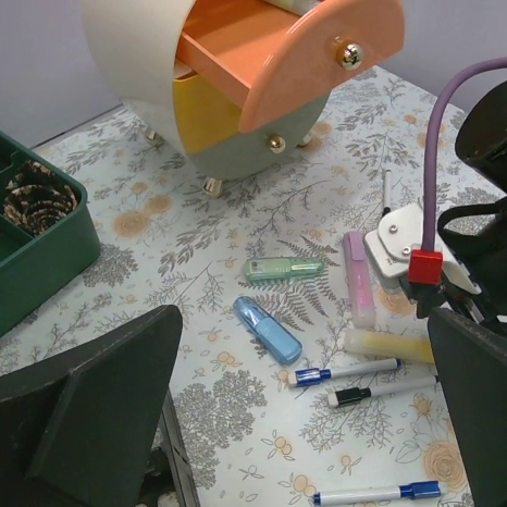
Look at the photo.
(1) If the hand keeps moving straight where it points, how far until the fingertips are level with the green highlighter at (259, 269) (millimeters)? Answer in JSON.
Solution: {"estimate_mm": 205}
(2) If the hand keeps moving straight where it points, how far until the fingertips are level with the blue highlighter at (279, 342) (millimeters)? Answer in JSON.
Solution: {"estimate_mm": 123}
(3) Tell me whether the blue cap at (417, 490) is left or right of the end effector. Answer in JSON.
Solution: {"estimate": "right"}
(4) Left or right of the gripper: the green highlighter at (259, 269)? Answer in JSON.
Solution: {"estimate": "left"}
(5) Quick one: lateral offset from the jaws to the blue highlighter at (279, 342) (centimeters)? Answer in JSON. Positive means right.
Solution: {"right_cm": -3}
